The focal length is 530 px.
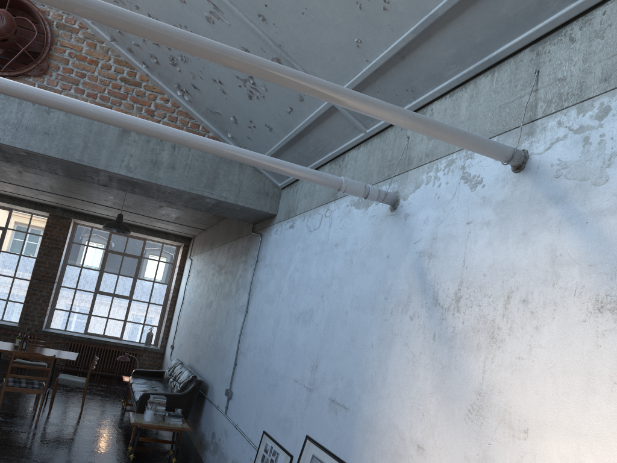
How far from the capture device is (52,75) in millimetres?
6256

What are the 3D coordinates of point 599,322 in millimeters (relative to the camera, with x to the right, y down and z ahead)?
(1142, 359, 2099)

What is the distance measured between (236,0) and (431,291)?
8.96 ft

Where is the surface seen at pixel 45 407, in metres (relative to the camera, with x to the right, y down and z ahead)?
(-4.38, 2.93, 8.91)

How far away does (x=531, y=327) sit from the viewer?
7.95 feet

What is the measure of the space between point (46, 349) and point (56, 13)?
5615 mm

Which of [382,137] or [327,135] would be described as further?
[327,135]

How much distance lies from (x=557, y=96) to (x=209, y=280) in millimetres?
8636

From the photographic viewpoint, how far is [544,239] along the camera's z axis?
2.47m

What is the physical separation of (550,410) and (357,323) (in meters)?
1.94

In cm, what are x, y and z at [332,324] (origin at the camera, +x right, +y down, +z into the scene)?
(20, 78, 449)

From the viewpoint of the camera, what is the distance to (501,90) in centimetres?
306

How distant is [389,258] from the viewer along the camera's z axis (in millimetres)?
3825

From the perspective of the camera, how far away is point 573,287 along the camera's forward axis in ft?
7.40

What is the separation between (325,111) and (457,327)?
2.50 metres

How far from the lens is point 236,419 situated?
647 cm

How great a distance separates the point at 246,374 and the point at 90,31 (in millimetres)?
4561

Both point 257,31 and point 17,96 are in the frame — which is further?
point 257,31

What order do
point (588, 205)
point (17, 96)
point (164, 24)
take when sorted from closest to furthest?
1. point (164, 24)
2. point (588, 205)
3. point (17, 96)

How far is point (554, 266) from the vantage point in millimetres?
2381

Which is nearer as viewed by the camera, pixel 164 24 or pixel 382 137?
pixel 164 24

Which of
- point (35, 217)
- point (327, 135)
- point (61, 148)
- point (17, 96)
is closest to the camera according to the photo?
point (17, 96)

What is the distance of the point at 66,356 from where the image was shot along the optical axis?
8.81 m
